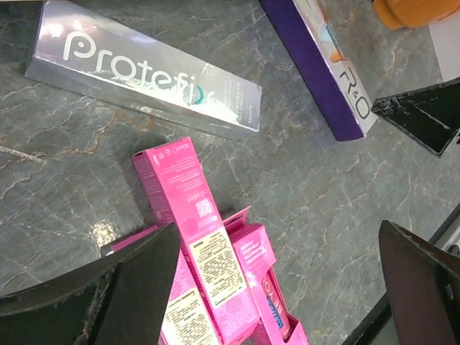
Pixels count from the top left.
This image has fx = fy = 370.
Query: if the hand moves 20 cm straight ahead, does it still fall short of the silver Protefix carton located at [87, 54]
A: No
B: Yes
Result: A
Query: Must the end effector translate rightward to align with the silver Protefix carton?
A: Yes
B: No
Result: B
